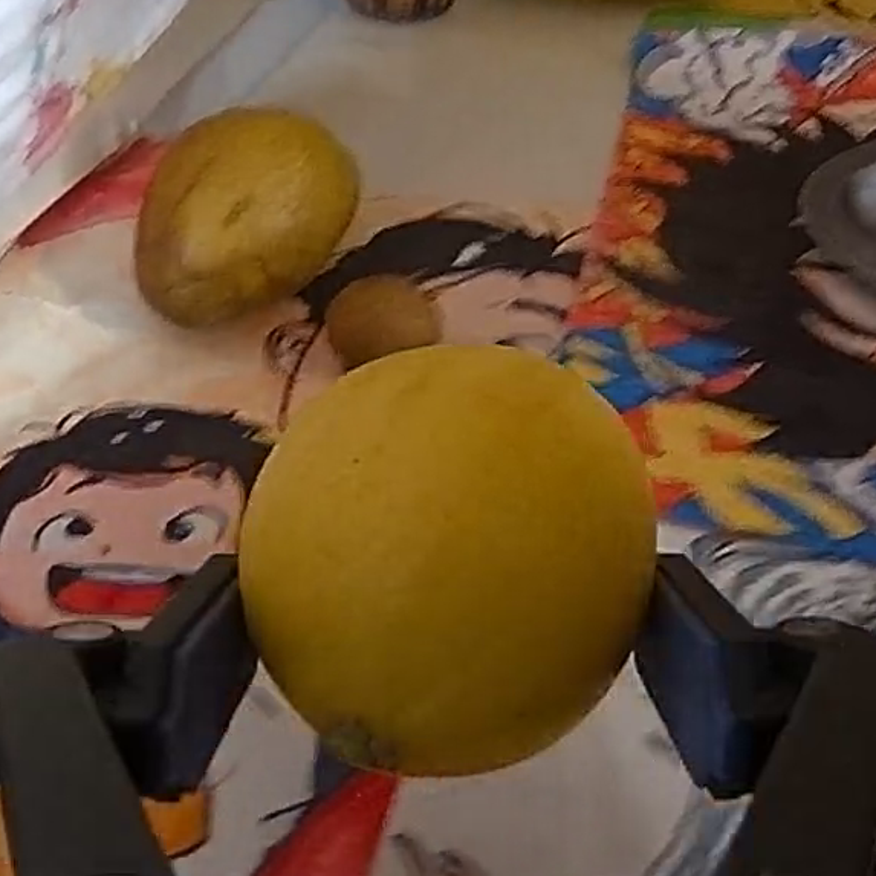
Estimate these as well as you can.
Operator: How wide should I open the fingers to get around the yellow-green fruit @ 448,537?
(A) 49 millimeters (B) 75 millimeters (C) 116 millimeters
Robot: A
